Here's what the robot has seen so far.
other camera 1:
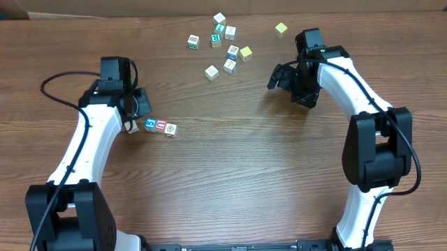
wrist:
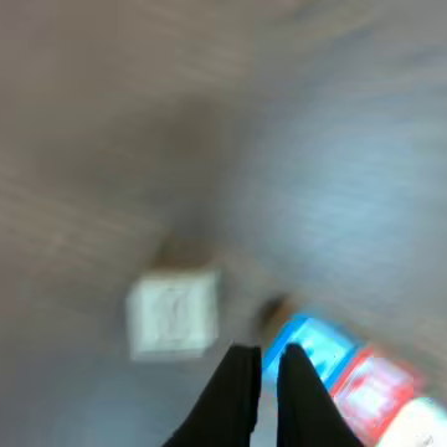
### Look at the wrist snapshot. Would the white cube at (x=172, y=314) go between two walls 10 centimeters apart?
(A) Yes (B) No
A

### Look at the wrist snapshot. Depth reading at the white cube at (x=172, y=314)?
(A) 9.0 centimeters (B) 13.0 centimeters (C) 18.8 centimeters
C

